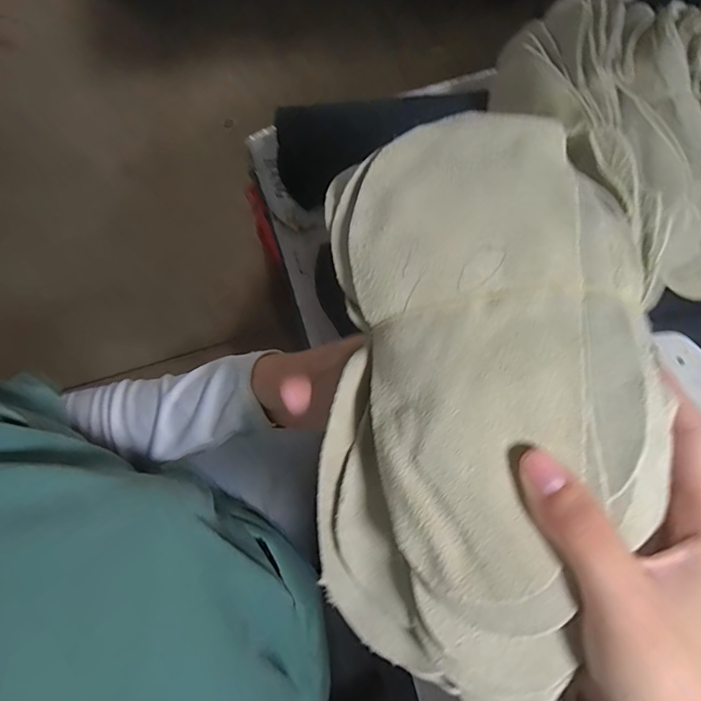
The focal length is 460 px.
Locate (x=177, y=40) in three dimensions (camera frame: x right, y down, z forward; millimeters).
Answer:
(-659, -1188, 1676)

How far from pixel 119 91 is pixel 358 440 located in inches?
79.28

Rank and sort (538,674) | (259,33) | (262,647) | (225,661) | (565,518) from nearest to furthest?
(565,518), (538,674), (225,661), (262,647), (259,33)

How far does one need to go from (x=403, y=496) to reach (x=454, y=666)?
63 millimetres

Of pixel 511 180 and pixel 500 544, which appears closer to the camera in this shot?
pixel 500 544

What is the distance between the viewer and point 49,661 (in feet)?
0.592

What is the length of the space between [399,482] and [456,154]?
0.145 metres

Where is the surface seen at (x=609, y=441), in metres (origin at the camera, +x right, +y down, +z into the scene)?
(0.089, 0.031, 0.161)

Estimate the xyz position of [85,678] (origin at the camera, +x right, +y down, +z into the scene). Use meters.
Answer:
(-0.101, 0.124, 0.185)

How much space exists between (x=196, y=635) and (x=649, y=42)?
47.1 cm

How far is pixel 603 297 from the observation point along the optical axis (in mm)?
168

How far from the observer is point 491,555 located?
0.546 ft

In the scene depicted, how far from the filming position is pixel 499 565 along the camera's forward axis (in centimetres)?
16.5

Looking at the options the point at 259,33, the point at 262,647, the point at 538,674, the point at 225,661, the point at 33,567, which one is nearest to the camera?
the point at 538,674

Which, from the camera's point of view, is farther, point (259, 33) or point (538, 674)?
point (259, 33)

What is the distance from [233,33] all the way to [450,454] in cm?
200.2

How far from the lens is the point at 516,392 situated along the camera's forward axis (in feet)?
0.552

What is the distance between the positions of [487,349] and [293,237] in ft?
0.949

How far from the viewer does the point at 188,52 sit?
5.509 ft

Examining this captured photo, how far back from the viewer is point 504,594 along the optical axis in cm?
16.3

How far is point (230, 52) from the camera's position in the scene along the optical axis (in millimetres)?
1663

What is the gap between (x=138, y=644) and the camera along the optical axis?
20.3 cm
